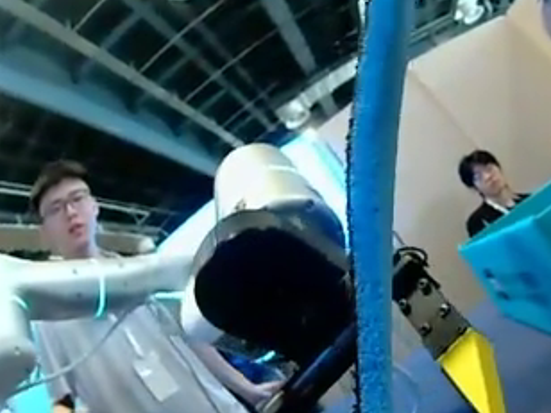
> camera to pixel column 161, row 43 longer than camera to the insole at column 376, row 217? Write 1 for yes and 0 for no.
1
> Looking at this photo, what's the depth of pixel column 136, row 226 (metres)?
6.51 m
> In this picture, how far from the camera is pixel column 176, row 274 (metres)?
0.72 m
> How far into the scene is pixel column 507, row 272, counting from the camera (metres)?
0.38 m
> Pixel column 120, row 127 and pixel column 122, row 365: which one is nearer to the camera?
pixel column 122, row 365
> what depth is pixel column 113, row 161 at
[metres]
5.37 m
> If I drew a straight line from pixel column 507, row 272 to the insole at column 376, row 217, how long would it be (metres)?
0.41 m
